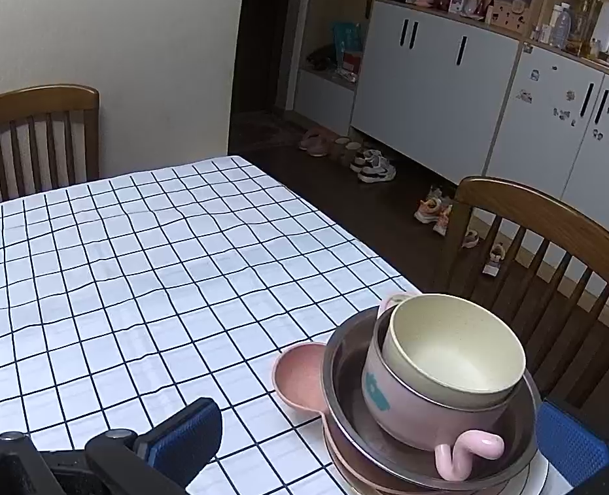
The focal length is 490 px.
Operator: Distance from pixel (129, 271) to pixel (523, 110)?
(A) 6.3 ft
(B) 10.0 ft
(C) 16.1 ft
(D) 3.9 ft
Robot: A
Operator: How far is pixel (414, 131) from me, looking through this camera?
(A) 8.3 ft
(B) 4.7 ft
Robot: A
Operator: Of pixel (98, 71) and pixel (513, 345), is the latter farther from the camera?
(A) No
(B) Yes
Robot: A
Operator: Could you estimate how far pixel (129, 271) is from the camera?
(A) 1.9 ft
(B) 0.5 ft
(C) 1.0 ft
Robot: A
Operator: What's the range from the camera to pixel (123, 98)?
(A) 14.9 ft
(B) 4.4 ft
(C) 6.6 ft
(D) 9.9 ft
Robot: B
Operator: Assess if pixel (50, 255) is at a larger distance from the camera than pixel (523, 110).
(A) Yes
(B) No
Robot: B
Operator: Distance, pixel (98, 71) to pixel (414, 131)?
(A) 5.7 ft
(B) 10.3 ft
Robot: A
